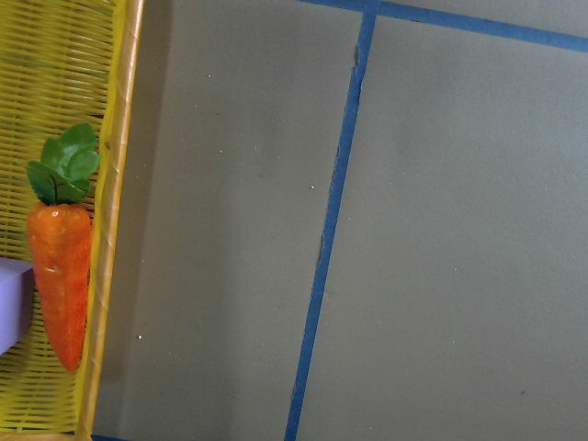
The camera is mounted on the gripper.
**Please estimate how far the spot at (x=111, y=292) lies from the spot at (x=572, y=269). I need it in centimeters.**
38.0 cm or so.

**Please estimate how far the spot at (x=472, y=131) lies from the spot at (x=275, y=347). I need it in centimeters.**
23.7 cm or so.

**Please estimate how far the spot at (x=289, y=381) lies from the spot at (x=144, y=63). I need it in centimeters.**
28.3 cm or so.

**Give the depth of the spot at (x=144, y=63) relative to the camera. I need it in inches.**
Roughly 12.6 in.

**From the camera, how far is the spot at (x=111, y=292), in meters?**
Depth: 0.352 m.

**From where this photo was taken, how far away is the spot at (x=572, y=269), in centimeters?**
Somewhere near 34.7 cm.

